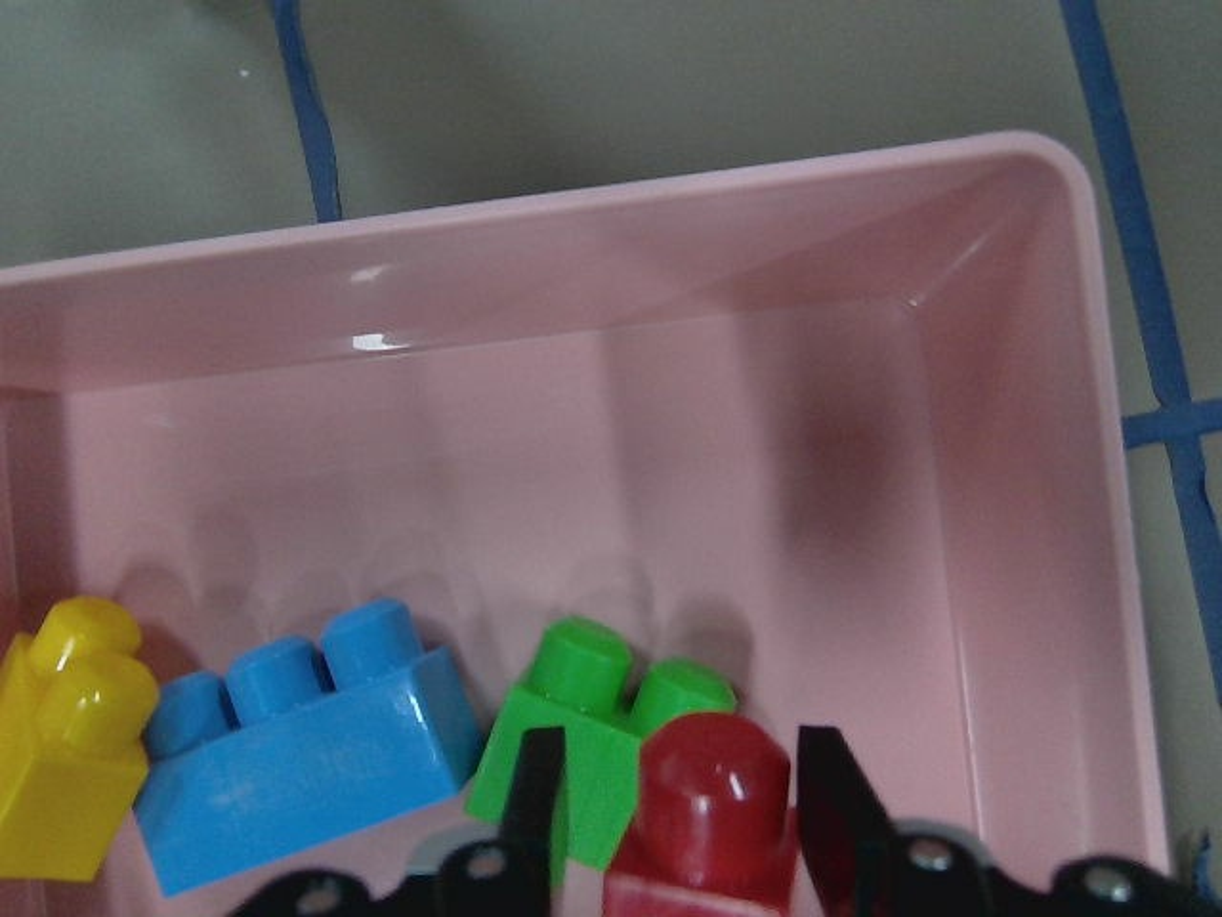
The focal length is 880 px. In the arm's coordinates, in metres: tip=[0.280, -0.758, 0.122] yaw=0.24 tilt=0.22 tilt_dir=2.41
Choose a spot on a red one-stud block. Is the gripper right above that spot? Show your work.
Red one-stud block: at (711, 810)
Where the gripper would land: (682, 784)
Error right in the image ≈ 0.006 m
Error up in the image ≈ 0.000 m
Image right, in the arm's axes = (cos(yaw), sin(yaw)) = (cos(0.24), sin(0.24)) = (0.971, 0.238)
Image up, in the arm's axes = (-sin(yaw), cos(yaw)) = (-0.238, 0.971)
Move = error right × image right + error up × image up = 0.006 × (0.971, 0.238) + 0.000 × (-0.238, 0.971) = (0.006, 0.001) m
Target = tip + move = (0.280, -0.758) + (0.006, 0.001) = (0.286, -0.757) m
Length of the move = √(0.006² + 0.001²) = 0.006 m
Lined up (within 0.02 m)? 0.006 < 0.02, so yes
